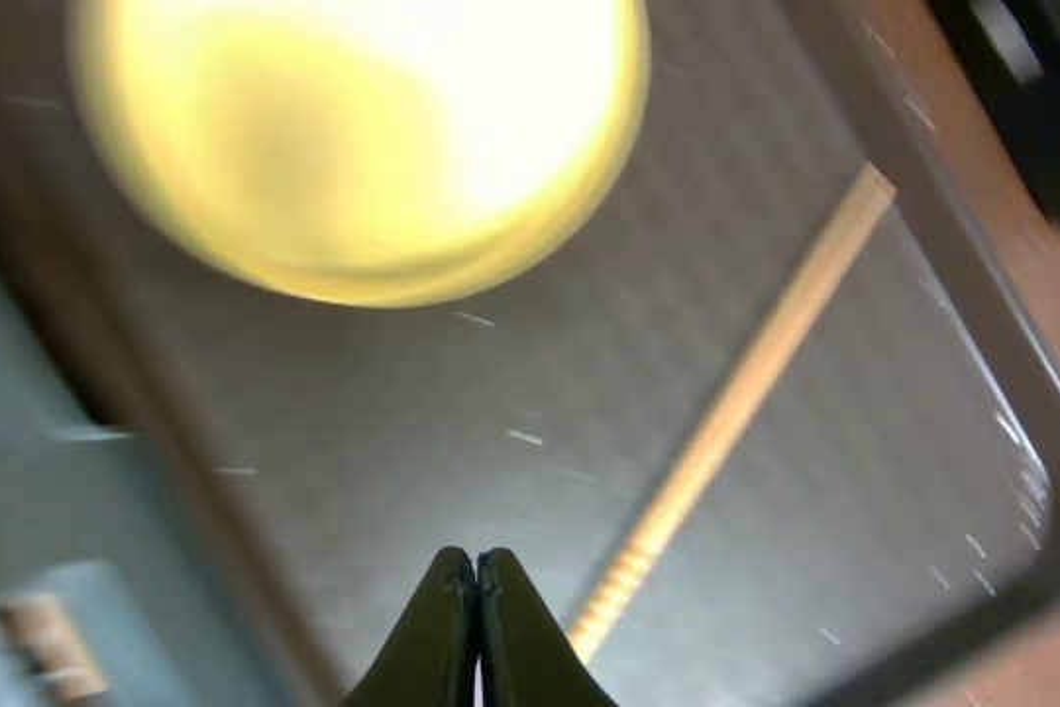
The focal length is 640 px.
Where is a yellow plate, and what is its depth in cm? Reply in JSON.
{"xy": [370, 146], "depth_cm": 24.0}
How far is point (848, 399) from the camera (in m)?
0.245
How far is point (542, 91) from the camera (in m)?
0.242
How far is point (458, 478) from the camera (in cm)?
24.0
